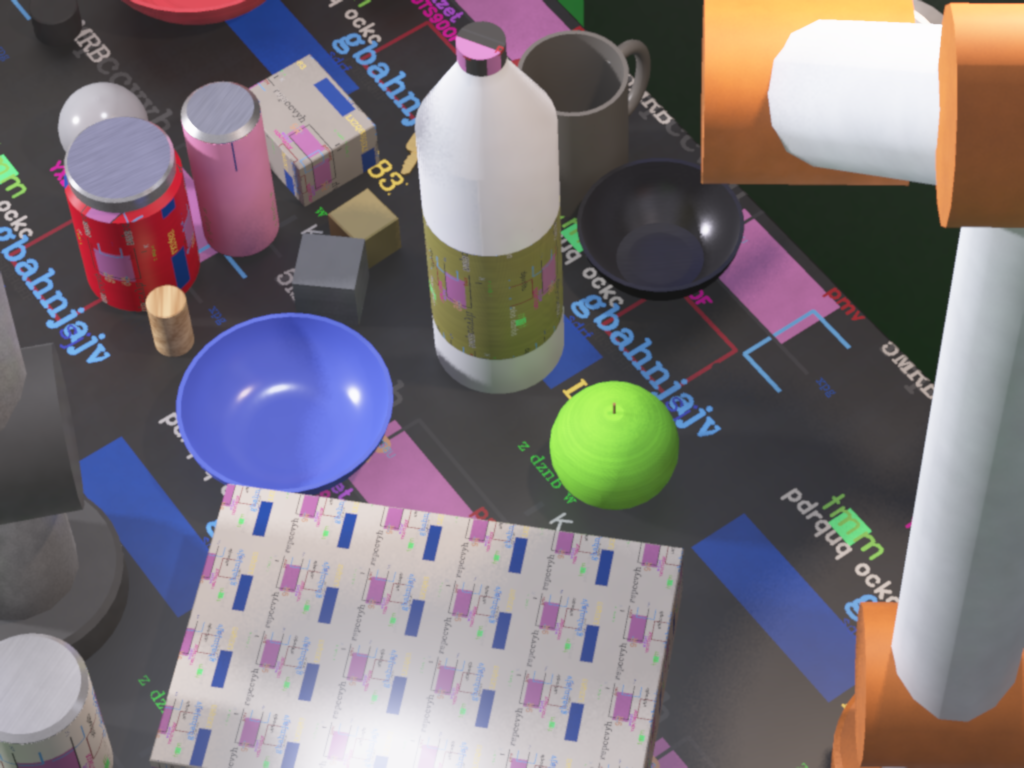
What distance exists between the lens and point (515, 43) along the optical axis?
2.198 metres

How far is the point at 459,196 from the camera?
6.074 feet

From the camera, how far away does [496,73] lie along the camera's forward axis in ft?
5.900

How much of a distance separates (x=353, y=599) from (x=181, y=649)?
0.111 m

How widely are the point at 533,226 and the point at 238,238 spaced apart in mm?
275

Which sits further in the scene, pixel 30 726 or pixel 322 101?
pixel 322 101

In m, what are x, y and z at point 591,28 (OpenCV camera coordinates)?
(0.073, -0.325, 2.747)

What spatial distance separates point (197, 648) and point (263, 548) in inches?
3.17

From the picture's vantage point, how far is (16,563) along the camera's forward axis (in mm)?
1844

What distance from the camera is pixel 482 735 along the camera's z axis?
1.816 meters

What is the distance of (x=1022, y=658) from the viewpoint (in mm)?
1712

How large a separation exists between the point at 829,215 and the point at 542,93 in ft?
2.355

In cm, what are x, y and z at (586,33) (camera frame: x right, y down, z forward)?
(5.1, -23.9, 205.5)

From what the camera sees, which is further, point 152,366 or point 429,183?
point 152,366

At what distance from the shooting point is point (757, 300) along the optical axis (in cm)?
206.1

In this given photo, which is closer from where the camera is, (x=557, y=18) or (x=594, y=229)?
(x=594, y=229)

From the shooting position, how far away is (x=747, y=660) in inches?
74.93
